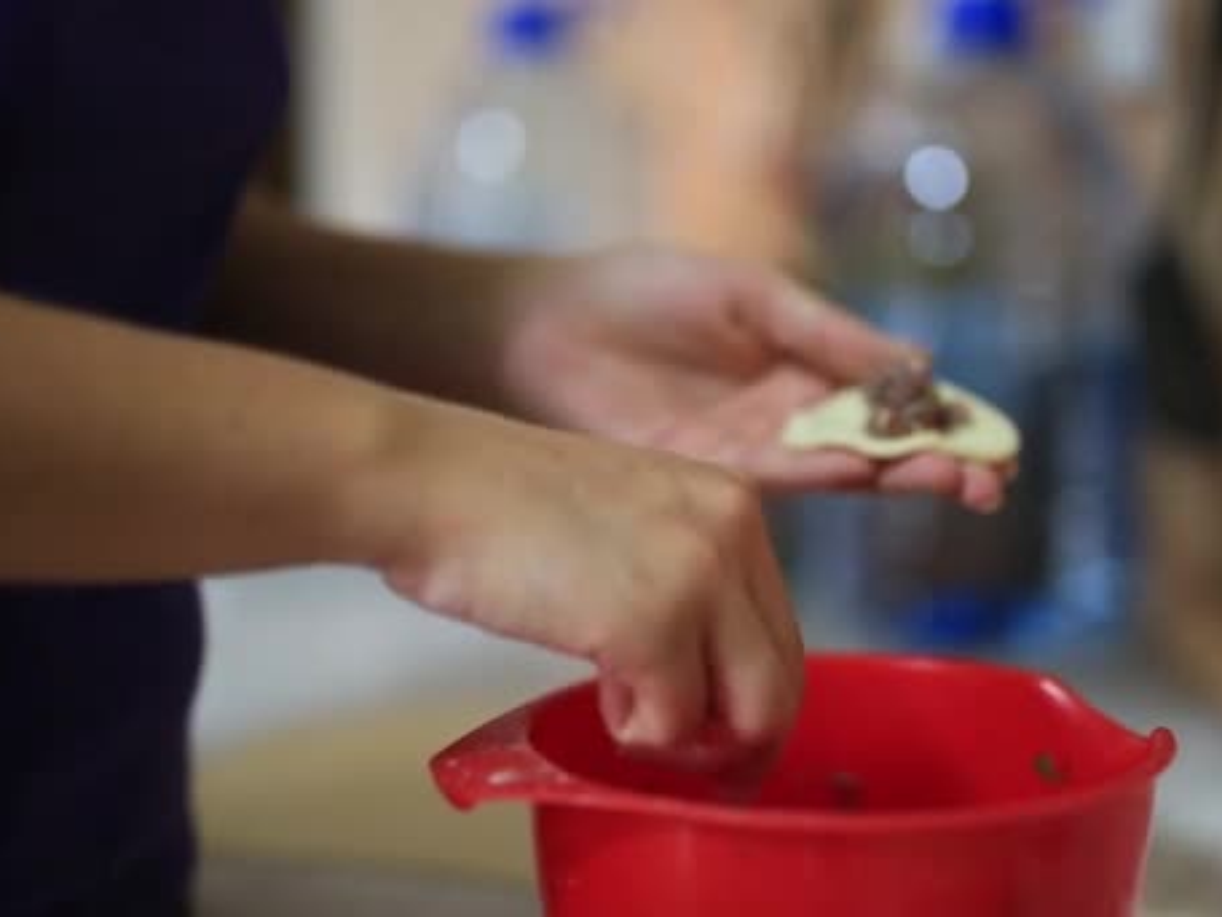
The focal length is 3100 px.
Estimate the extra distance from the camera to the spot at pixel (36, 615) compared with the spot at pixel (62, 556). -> 180 mm
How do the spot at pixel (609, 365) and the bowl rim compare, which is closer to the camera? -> the bowl rim
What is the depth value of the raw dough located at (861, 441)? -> 1059 mm
